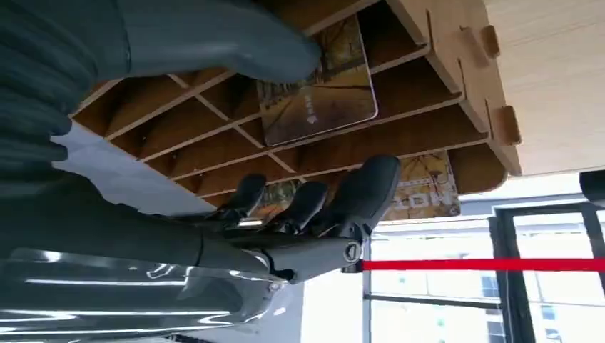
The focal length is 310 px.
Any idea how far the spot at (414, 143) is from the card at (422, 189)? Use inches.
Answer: 1.1 inches
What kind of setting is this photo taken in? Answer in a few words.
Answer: Indoors, in a bright room
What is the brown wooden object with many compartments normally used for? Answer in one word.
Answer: Storage
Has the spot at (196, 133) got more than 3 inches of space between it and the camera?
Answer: yes
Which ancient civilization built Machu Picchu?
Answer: Machu Picchu was built by the Inca civilization.
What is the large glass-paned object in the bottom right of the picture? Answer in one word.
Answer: Window
